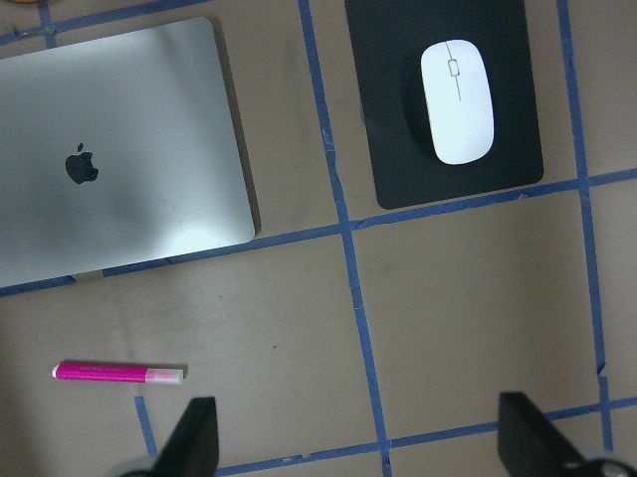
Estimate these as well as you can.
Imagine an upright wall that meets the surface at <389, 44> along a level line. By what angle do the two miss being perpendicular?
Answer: Approximately 1 deg.
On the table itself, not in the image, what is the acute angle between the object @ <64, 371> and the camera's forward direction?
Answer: Approximately 90 deg.
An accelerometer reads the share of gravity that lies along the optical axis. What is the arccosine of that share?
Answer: Approximately 9 deg.
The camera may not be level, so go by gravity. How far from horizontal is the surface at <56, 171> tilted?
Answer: Approximately 2 deg.
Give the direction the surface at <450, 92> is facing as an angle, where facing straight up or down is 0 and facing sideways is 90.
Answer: Approximately 5 deg.
